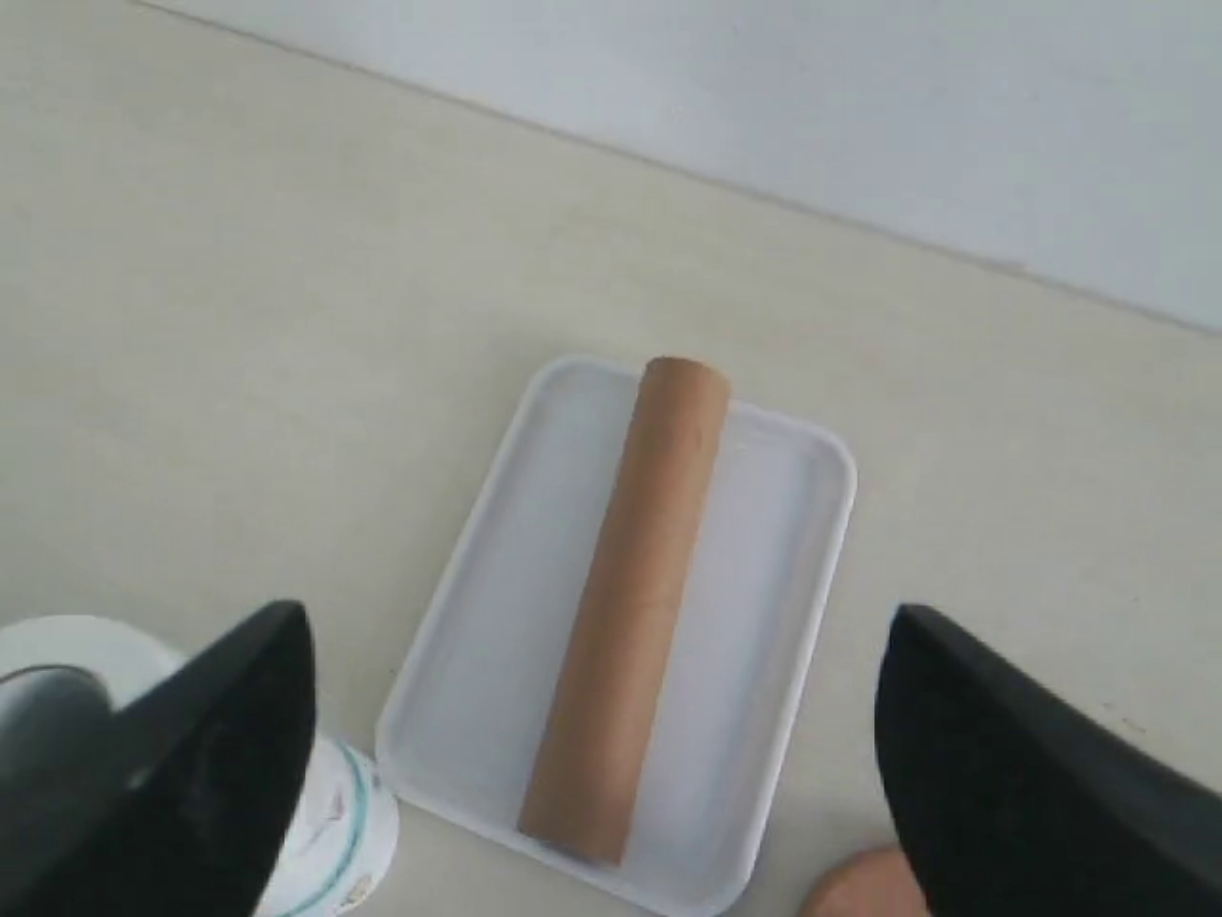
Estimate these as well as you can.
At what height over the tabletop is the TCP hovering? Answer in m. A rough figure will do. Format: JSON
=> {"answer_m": 0.38}
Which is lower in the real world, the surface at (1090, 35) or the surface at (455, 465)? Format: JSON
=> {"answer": "surface at (455, 465)"}
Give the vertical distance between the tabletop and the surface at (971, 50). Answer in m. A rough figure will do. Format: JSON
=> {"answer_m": 0.15}
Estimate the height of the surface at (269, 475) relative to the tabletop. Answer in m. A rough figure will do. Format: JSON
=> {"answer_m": 0.00}
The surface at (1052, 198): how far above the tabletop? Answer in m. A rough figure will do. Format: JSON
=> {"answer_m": 0.07}
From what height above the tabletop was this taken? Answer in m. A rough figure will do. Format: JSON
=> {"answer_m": 0.51}
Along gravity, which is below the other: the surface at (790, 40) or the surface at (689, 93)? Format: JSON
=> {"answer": "surface at (689, 93)"}
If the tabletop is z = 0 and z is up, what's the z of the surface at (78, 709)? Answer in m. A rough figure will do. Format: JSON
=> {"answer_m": 0.22}
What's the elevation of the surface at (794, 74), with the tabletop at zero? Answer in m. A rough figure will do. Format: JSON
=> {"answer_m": 0.11}
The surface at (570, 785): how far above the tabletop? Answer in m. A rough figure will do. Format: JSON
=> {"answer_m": 0.05}
